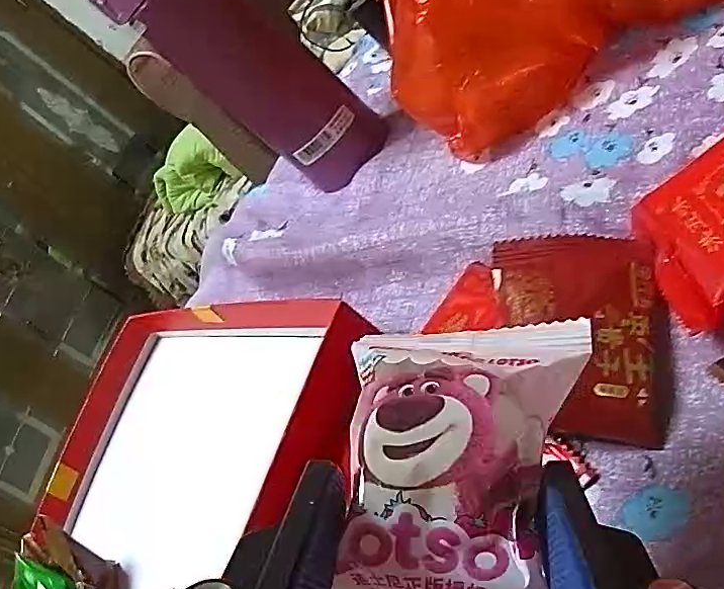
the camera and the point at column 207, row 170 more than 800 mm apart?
Yes.
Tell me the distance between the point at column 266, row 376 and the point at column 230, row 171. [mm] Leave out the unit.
1674
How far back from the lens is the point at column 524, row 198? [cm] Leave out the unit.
24.9
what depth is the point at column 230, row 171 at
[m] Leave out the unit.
1.896
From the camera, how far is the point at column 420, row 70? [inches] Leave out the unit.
11.2
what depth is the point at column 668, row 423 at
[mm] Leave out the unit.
156
